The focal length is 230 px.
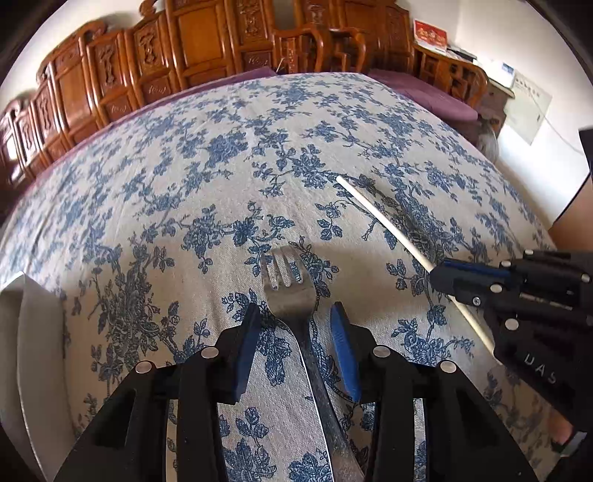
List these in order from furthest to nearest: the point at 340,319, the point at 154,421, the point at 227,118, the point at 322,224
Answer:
the point at 227,118
the point at 322,224
the point at 340,319
the point at 154,421

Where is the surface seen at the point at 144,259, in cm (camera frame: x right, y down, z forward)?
(-11.9, 0.6, 15.1)

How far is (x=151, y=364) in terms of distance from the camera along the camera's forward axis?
2.51 inches

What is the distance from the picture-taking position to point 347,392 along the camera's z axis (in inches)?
4.10

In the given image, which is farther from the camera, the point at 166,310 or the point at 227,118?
the point at 227,118

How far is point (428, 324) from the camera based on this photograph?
0.121m

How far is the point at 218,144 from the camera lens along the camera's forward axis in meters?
0.230

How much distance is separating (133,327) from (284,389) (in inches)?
4.27

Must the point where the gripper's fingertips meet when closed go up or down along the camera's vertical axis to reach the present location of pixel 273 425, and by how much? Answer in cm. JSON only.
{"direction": "down", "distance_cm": 5.6}

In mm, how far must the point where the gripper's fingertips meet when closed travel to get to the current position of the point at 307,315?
9

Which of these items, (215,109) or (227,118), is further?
(215,109)

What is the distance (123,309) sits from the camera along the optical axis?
0.421ft

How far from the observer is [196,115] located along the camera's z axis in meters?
0.289

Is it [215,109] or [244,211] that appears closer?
[244,211]

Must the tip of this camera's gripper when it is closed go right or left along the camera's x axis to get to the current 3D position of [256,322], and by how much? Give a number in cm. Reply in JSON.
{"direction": "left", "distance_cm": 2.0}

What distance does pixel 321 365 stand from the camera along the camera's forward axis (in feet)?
0.371

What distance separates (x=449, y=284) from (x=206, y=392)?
13.7cm

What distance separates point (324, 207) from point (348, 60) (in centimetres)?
69.9

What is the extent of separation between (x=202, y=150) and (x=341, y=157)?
0.154 metres

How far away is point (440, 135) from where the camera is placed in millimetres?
252

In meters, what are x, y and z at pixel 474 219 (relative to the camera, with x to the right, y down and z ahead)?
(0.169, -0.032, 0.167)

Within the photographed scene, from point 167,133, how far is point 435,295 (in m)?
0.375

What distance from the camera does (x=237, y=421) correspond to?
0.096 metres

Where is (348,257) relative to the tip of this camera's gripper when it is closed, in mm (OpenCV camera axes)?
(35, -31, 18)

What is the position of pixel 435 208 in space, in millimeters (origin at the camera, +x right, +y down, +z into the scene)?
(124, -39, 173)

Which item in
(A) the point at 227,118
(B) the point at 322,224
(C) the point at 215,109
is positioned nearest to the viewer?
(B) the point at 322,224

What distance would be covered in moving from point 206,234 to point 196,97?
37.3 centimetres
